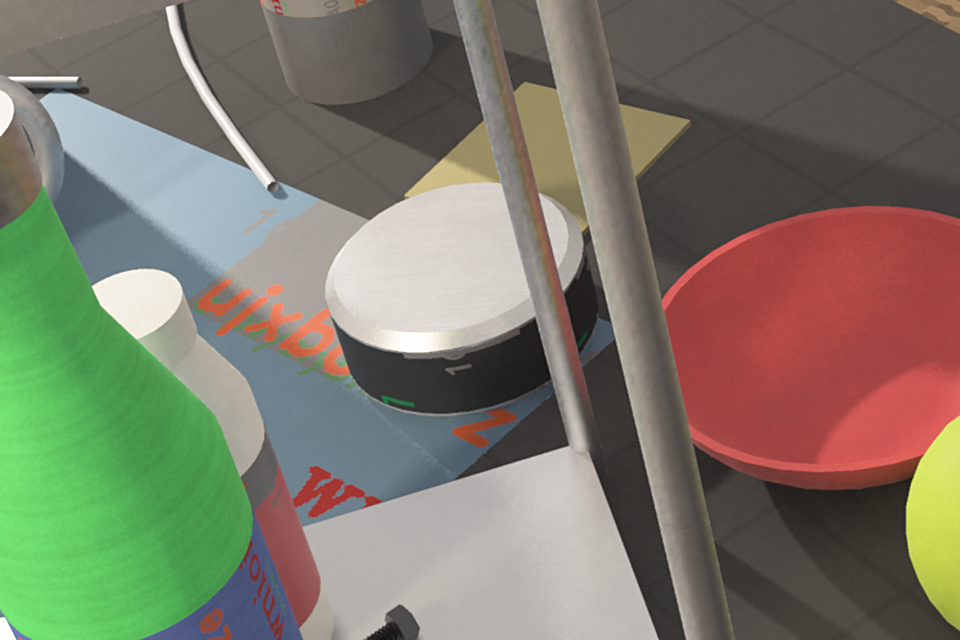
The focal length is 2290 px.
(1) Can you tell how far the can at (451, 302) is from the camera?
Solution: Approximately 71.5 cm.
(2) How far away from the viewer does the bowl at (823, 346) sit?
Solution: It's roughly 70.8 cm from the lens.
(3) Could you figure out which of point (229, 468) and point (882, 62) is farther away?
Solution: Point (882, 62) is further away.
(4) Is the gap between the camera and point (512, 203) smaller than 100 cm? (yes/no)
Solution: yes
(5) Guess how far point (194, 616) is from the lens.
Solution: 49.5 cm.
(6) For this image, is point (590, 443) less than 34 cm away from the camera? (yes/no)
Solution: no
